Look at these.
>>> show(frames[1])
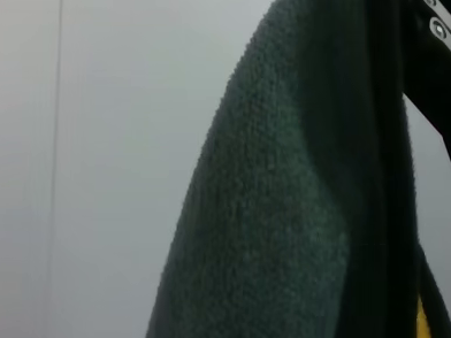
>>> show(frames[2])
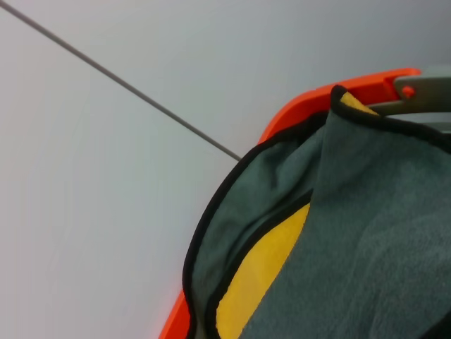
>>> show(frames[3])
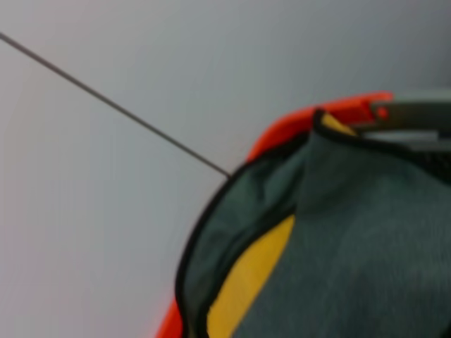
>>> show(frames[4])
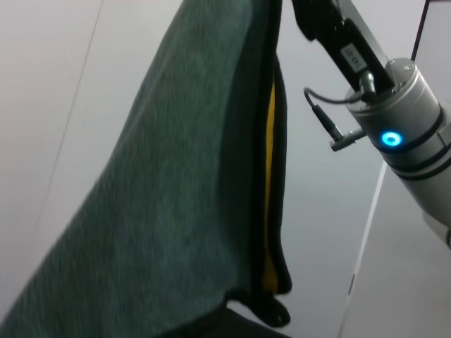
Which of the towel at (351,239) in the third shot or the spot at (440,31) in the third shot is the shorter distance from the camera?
the towel at (351,239) in the third shot

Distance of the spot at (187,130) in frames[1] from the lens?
0.748 meters

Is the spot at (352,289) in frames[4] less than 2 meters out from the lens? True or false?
true

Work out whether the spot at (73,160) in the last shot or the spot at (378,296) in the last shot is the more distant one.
the spot at (378,296) in the last shot

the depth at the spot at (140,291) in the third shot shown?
0.374 meters

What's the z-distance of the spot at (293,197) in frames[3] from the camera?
0.370 meters

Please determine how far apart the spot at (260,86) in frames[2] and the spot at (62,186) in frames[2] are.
0.193 meters

